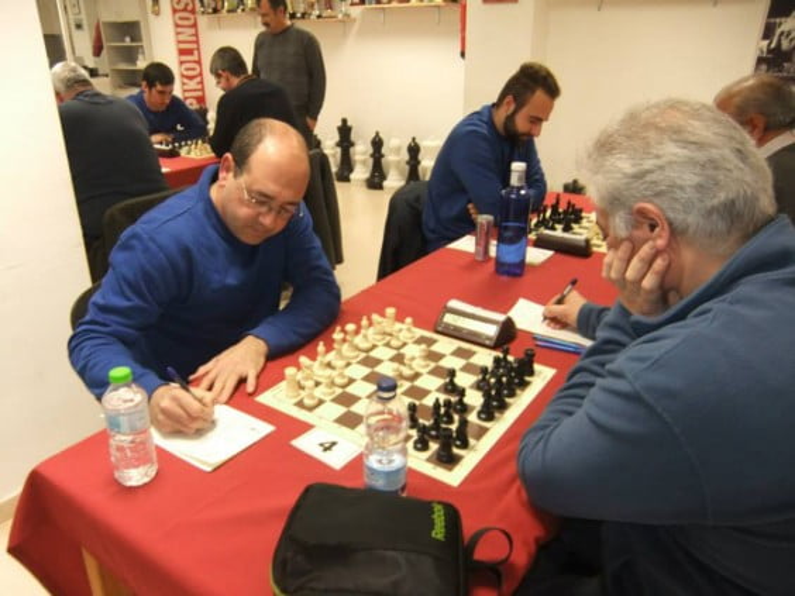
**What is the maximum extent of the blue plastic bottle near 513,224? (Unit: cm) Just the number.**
28.3

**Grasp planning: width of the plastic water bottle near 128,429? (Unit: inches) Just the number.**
2.8

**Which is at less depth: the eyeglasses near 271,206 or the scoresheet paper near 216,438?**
scoresheet paper

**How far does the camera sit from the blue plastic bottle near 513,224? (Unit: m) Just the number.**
2.310

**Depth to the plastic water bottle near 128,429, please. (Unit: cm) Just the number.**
149.3

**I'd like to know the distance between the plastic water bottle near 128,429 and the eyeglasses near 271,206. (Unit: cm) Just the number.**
56.0

